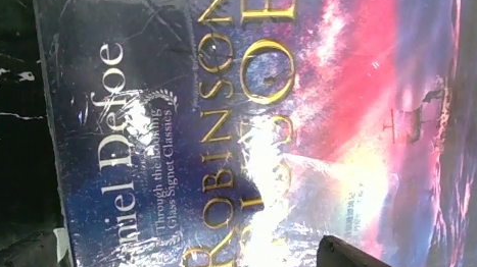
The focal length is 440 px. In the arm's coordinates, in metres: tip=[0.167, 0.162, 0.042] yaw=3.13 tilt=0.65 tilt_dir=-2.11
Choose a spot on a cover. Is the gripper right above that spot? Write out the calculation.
Cover: at (296, 84)
Spot straight below the gripper: (177, 236)
Gap right in the image ≈ 0.043 m
Gap up in the image ≈ 0.052 m
Image right, in the arm's axes = (cos(yaw), sin(yaw)) = (cos(3.13), sin(3.13)) = (-1.000, 0.012)
Image up, in the arm's axes = (-sin(yaw), cos(yaw)) = (-0.012, -1.000)
Move = gap right * image right + gap up * image up = 0.043 * (-1.000, 0.012) + 0.052 * (-0.012, -1.000) = (-0.044, -0.051) m
Goal = tip + move = (0.167, 0.162) + (-0.044, -0.051) = (0.123, 0.111) m
Distance to move = sqrt((-0.044)^2 + (-0.051)^2) = 0.067 m
Lined up (within 0.02 m)? 0.067 >= 0.02, so no
